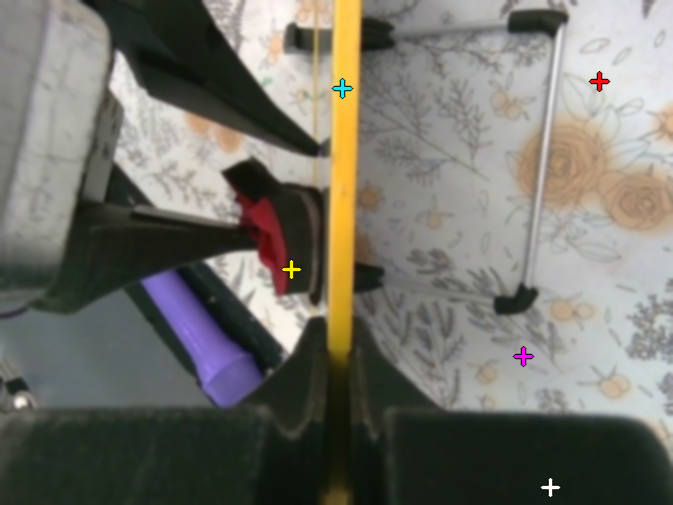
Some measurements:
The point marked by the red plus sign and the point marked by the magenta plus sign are 151 mm apart.
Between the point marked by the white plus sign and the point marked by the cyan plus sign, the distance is 86 mm.
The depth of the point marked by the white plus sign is 30 mm.
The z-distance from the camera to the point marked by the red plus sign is 223 mm.
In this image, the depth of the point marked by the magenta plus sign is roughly 265 mm.
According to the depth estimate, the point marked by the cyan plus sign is 99 mm from the camera.
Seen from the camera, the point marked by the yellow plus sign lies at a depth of 154 mm.
